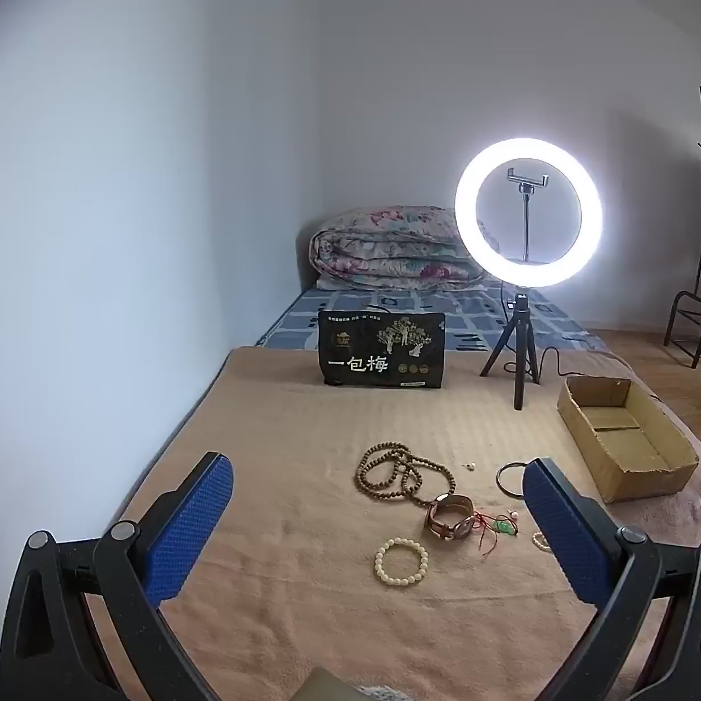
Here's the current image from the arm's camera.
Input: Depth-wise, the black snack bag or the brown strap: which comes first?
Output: The brown strap.
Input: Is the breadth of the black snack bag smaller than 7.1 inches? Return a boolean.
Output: True
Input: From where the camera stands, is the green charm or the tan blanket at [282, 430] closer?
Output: The green charm.
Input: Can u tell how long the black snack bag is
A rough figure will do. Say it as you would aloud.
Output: Nine inches.
